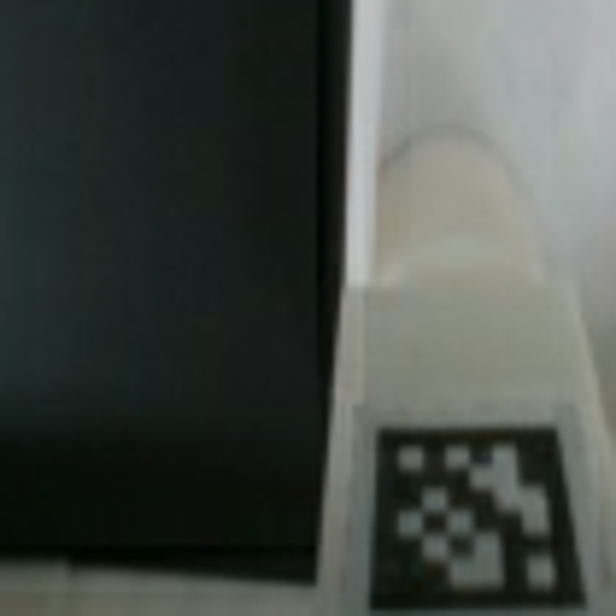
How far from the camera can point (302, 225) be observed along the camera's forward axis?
157 millimetres

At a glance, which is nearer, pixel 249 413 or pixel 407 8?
pixel 407 8

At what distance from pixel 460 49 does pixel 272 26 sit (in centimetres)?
3.0

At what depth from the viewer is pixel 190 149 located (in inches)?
6.13

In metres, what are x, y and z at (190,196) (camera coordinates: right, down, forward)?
(-0.019, -0.010, 0.158)

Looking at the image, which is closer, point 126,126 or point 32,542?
point 126,126

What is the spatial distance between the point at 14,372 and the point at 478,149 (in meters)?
0.083

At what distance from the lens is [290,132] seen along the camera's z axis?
0.153m

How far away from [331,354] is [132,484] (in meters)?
0.039

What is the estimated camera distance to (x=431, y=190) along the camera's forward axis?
14.0 cm

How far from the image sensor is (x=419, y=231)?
0.134 metres

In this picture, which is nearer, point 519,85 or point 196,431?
point 519,85

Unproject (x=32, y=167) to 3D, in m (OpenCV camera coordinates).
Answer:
(-0.045, -0.013, 0.159)

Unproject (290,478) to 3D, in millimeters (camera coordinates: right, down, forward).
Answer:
(-3, 17, 169)

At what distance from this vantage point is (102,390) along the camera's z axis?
6.60 inches

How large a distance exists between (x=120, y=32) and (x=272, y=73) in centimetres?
2.4

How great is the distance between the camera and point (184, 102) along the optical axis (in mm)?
154

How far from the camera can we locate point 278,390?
0.165 metres

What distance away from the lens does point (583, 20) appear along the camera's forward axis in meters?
0.142
